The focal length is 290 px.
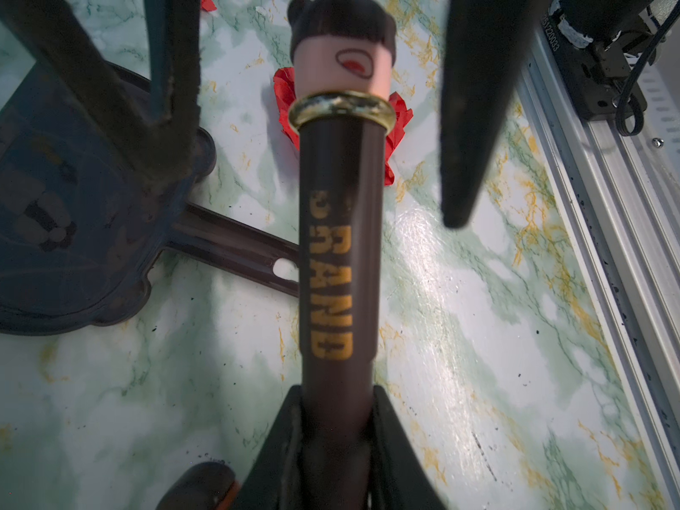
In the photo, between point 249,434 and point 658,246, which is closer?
point 249,434

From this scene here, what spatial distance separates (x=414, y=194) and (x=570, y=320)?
144 mm

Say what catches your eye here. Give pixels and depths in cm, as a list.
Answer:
- brush (339,247): 7.0 cm

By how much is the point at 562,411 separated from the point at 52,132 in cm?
38.6

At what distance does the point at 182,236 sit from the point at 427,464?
7.87 inches

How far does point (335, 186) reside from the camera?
6.9 cm

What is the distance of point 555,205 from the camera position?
23.9cm

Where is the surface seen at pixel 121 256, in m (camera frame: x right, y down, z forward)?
(-0.135, 0.000, 0.173)

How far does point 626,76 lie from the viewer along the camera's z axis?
26.3 centimetres

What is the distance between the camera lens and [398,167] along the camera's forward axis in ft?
0.729

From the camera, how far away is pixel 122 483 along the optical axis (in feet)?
0.515

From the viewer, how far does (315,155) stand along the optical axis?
7.0 centimetres

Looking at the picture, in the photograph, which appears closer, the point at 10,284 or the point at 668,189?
the point at 10,284

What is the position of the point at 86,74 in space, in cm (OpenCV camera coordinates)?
(-5.3, -3.5, 5.6)

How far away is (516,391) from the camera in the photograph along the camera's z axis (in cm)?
20.2

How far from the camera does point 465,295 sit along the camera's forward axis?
21.0 cm

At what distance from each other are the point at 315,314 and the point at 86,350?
171 millimetres
